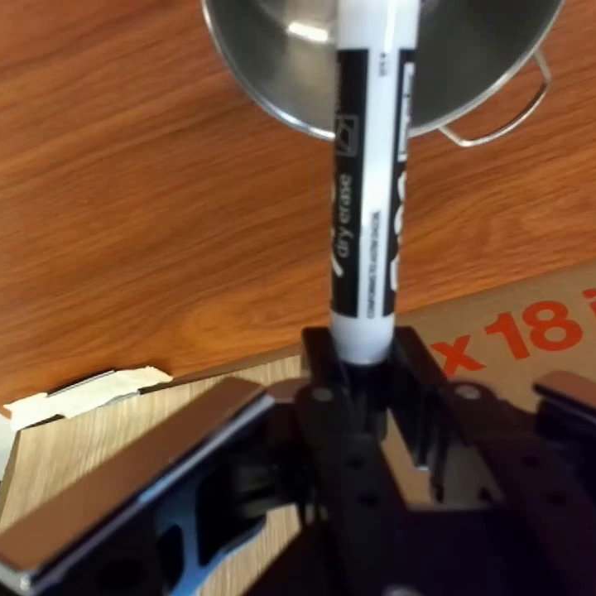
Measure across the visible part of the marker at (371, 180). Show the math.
Physical size ≈ 1.5 cm
Endpoints: (334, 178), (404, 183)
Apparent size = √((404 − 334)² + (183 − 178)²) = 70 px
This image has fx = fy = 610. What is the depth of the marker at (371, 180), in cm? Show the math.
Depth = focal length × physical size ÷ apparent size = 610 × 1.5 ÷ 70 = 13.1 cm
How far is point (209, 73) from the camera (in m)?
0.232
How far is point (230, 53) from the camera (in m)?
0.181
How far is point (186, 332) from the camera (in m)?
0.334
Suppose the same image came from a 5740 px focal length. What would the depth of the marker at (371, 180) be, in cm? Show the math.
Depth = focal length × physical size ÷ apparent size = 5740 × 1.5 ÷ 70 = 123.0 cm
